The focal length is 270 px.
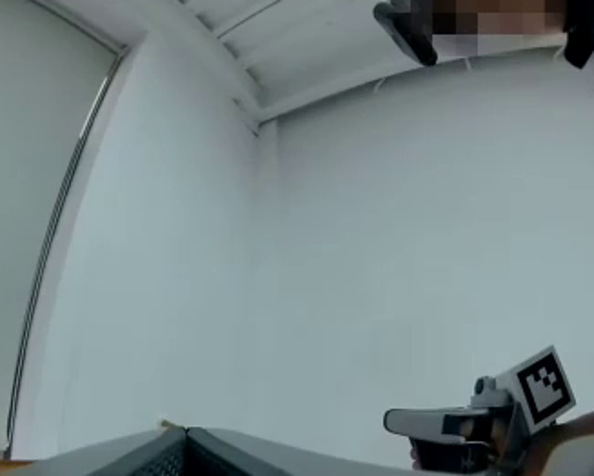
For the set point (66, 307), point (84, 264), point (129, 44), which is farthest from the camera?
point (129, 44)

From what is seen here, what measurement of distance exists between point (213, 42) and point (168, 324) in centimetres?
162.1

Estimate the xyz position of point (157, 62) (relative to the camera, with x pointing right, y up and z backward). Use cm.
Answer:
(-59.5, 89.5, -115.4)

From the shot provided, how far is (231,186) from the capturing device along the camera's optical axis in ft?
4.99

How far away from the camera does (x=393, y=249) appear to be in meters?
1.36

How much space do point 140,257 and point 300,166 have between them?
45.39 inches

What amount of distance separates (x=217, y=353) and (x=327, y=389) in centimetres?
54.2

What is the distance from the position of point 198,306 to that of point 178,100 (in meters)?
1.02

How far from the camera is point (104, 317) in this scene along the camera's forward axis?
702 millimetres

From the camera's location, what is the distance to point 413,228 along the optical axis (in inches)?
53.78

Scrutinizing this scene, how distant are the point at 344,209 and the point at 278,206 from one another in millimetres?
380

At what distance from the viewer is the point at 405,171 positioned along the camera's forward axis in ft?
4.89

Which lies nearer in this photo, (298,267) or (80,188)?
(80,188)

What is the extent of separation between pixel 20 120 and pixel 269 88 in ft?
5.20

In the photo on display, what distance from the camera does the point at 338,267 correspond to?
4.625 ft

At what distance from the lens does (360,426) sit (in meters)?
1.06

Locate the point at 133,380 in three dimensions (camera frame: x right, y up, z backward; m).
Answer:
(-0.544, -0.498, -0.747)

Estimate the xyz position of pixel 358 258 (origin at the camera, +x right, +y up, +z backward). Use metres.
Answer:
(0.298, -0.096, -1.394)

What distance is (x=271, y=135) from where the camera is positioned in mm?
1901

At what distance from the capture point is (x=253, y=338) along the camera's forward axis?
138.0 cm

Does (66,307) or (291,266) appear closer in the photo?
(66,307)

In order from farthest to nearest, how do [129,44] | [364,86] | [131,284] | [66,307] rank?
[364,86] → [129,44] → [131,284] → [66,307]

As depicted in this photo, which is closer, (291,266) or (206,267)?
(206,267)
